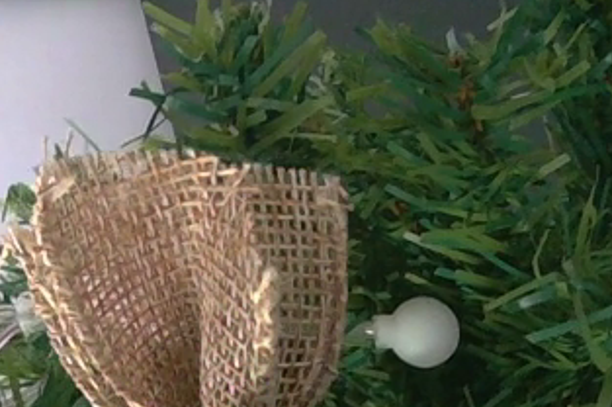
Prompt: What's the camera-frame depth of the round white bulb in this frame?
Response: 16.5 cm

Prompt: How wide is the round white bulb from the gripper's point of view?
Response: 1.8 cm

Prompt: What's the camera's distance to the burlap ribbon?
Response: 9.2 cm

